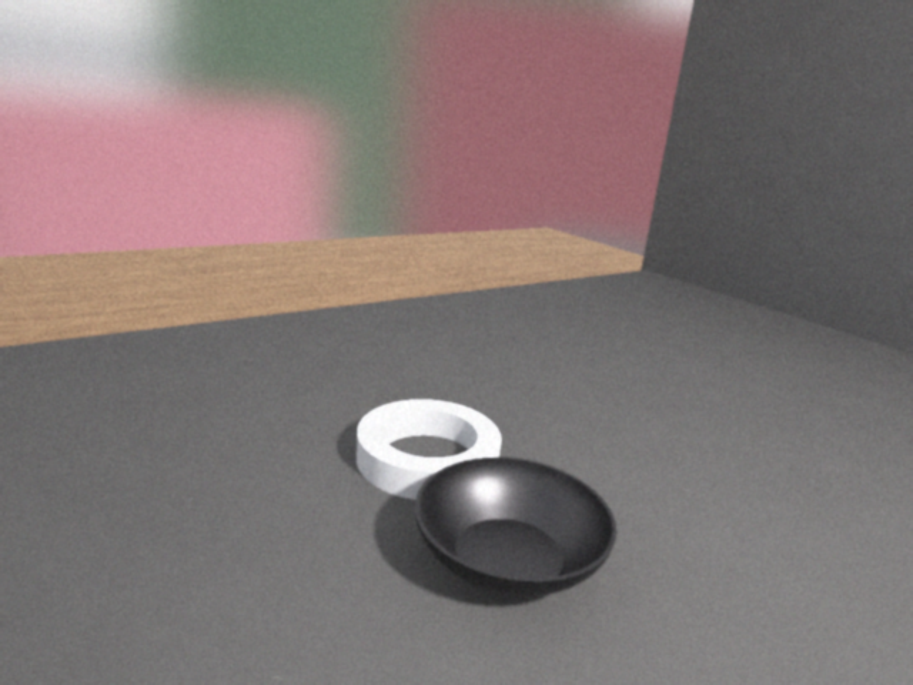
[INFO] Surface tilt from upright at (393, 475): 0 degrees
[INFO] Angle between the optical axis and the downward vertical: 69 degrees
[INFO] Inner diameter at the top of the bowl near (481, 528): 0.12 meters
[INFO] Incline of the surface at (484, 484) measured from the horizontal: 51 degrees
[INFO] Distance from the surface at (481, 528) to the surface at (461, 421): 0.12 meters
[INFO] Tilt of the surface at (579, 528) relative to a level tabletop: 45 degrees
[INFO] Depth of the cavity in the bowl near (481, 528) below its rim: 0.03 meters
